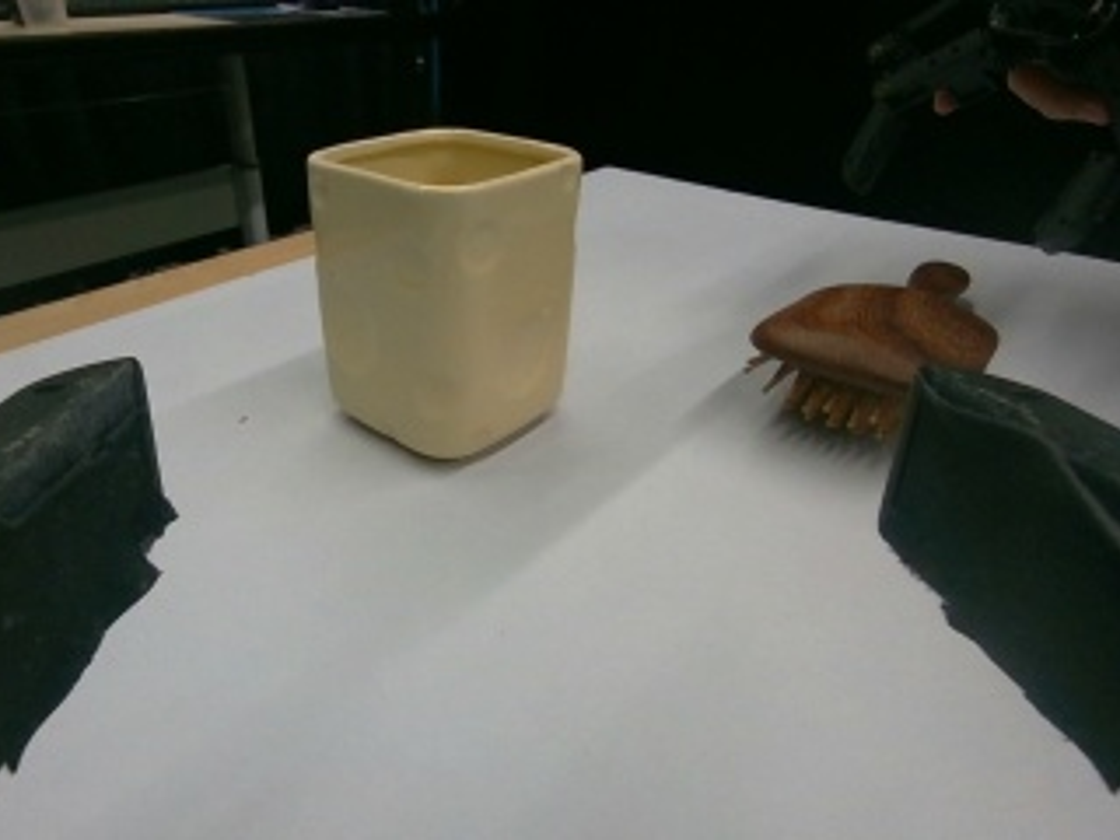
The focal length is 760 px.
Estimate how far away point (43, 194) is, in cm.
178.5
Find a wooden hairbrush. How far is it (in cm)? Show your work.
Location: (852, 341)
Endpoints: (784, 399), (961, 301)
Size in the image = √((961 - 784)² + (399 - 301)²) = 202 px
Actual size ≈ 8.3 cm
Distance = focal length × actual size / size in the image = 760 × 8.3 / 202 = 31.2 cm
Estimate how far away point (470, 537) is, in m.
0.266
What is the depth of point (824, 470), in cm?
30.3
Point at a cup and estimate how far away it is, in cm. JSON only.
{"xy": [439, 201], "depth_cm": 24.2}
